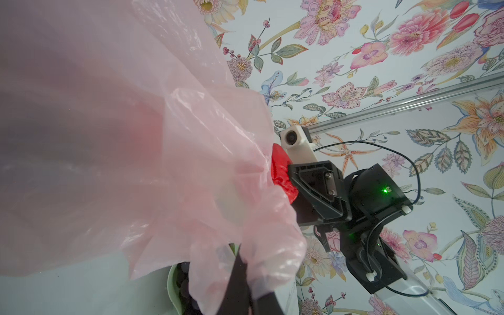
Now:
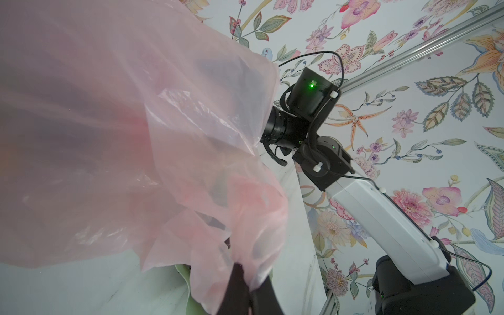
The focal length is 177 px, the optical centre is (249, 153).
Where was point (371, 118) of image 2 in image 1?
[363, 154]
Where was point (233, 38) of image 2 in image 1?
[249, 55]
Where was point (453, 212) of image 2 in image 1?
[429, 258]
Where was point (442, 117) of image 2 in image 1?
[426, 166]
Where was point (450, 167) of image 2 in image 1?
[430, 214]
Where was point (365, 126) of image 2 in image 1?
[356, 161]
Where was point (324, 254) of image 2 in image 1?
[303, 282]
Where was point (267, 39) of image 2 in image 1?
[281, 63]
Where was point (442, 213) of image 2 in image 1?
[419, 256]
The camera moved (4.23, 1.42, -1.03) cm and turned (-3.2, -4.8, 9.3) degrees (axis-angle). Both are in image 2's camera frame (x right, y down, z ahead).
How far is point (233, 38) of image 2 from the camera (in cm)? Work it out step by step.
Match in image 1: (249, 55)
Lens distortion: small, but non-square pixels can throw off triangulation
Estimated depth: about 48.9 cm
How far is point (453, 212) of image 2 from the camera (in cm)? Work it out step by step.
Match in image 1: (429, 258)
Lens distortion: small, but non-square pixels can throw off triangulation
Estimated depth: about 55.1 cm
